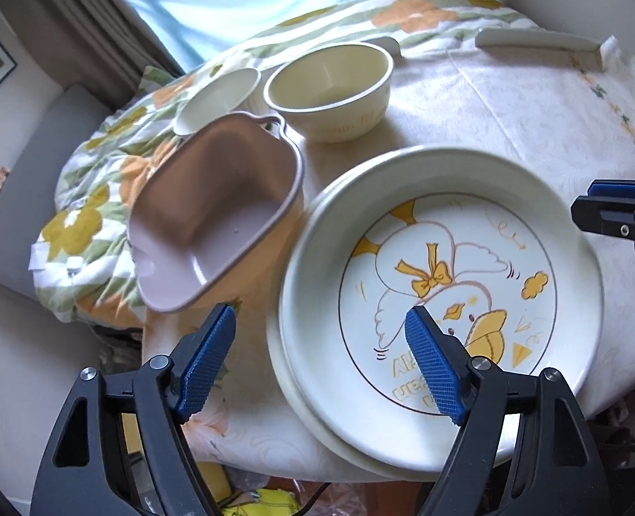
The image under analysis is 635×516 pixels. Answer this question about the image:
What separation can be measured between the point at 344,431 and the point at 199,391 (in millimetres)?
65

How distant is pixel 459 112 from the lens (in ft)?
0.747

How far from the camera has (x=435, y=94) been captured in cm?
24.5

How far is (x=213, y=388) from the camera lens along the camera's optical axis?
199 mm

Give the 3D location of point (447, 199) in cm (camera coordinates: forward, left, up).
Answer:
(14.9, -7.9, 3.5)

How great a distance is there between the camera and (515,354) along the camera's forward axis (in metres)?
0.108

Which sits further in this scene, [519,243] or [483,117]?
[483,117]

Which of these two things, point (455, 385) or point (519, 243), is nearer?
point (455, 385)

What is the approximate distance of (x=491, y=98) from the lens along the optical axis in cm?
22.1

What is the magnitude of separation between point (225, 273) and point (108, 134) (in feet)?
4.044

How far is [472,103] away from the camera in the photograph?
8.95 inches

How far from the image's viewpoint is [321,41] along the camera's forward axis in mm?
706

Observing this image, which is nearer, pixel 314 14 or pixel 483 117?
pixel 483 117

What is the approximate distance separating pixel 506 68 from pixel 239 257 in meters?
0.386

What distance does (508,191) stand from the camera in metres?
0.129

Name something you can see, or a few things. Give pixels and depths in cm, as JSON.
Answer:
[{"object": "yellow duck cartoon", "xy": [445, 276], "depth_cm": 14.0}, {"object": "smaller white bowl", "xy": [218, 97], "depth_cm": 30.2}, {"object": "plain cream plate", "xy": [304, 413], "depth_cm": 11.7}]

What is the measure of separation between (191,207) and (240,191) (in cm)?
5.5

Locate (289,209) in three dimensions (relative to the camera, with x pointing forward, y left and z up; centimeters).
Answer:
(15.9, 1.7, 2.9)
